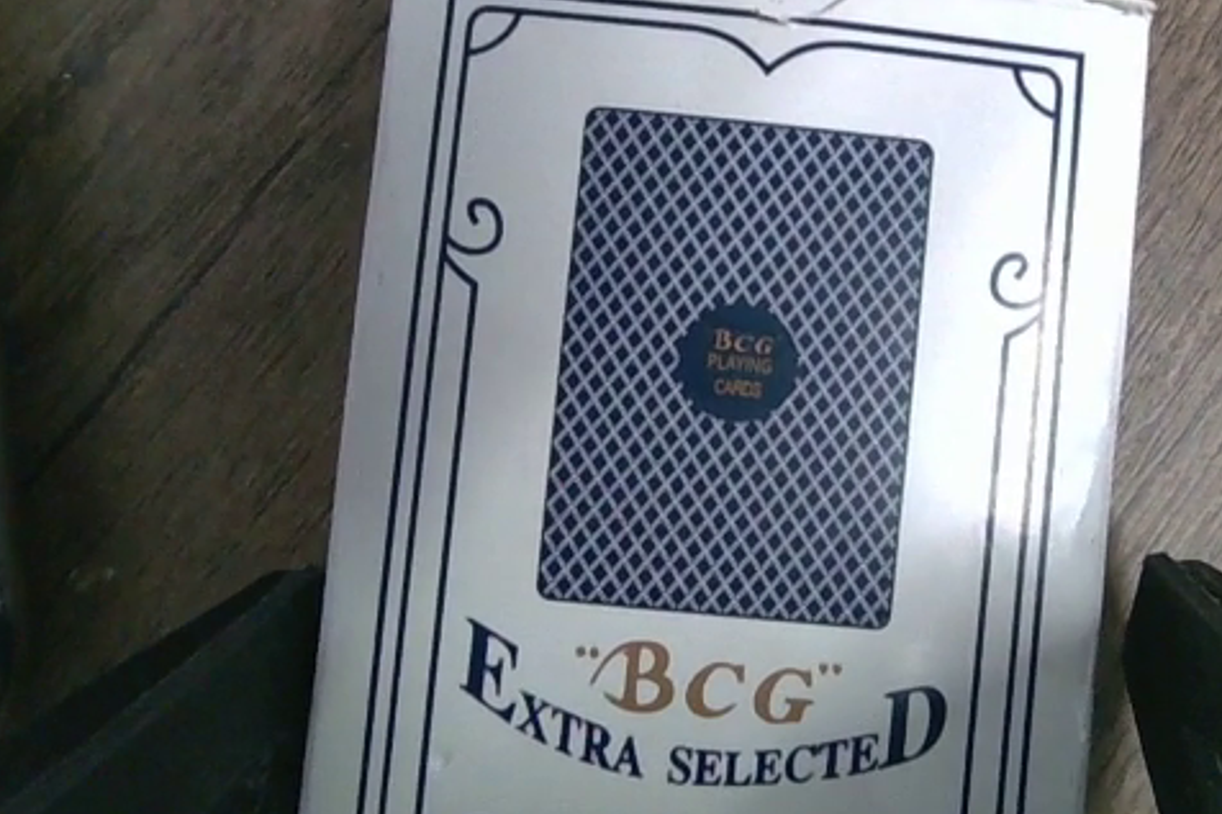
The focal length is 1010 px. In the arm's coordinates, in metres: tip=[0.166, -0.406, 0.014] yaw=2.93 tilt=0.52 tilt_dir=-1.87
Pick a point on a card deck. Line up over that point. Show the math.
Card deck: pixel (750, 150)
Spot straight below the gripper: (740, 627)
Gap right in the picture ≈ 0.000 m
Gap up in the picture ≈ 0.043 m
Picture right, in the arm's axes = (cos(yaw), sin(yaw)) = (cos(2.93), sin(2.93)) = (-0.978, 0.210)
Picture up, in the arm's axes = (-sin(yaw), cos(yaw)) = (-0.210, -0.978)
Move = gap right × picture right + gap up × picture up = 0.000 × (-0.978, 0.210) + 0.043 × (-0.210, -0.978) = (-0.009, -0.042) m
New position = tip + move = (0.166, -0.406) + (-0.009, -0.042) = (0.157, -0.448) m
Distance to move = √((-0.009)² + (-0.042)²) = 0.043 m
Lined up before the move (within 0.02 m)? 0.043 ≥ 0.02, so no
